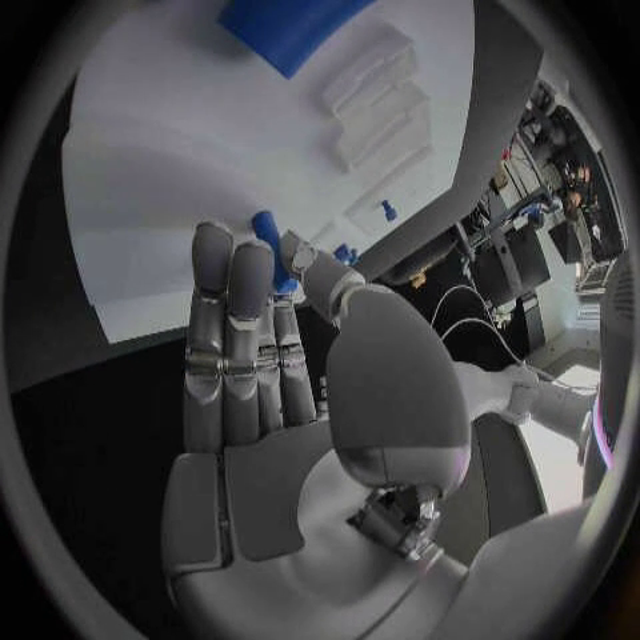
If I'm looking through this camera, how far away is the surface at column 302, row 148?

94 millimeters

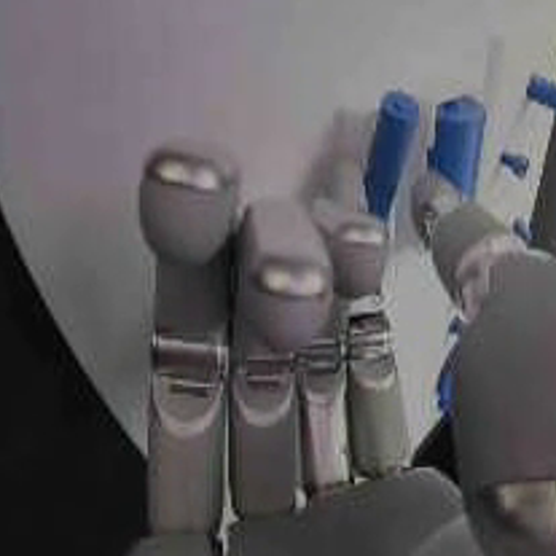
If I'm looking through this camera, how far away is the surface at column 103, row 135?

97 millimeters

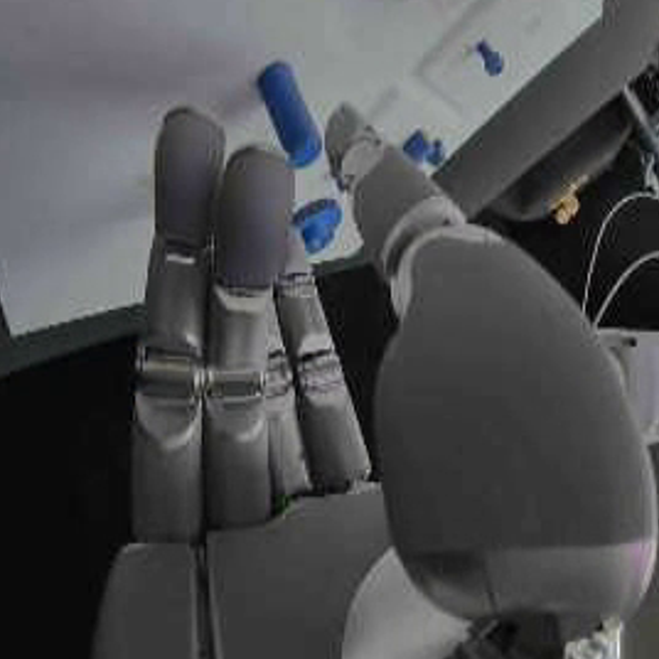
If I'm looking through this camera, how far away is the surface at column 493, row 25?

159 millimeters

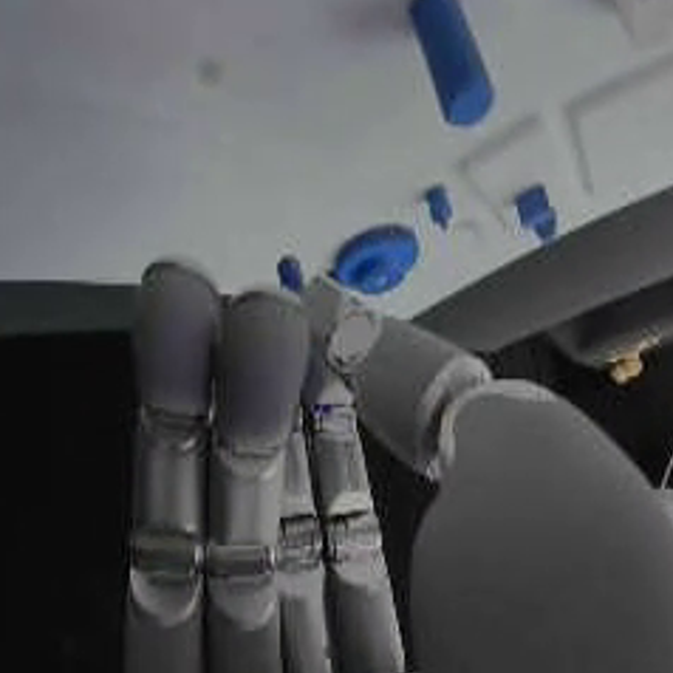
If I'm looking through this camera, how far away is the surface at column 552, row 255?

365 millimeters

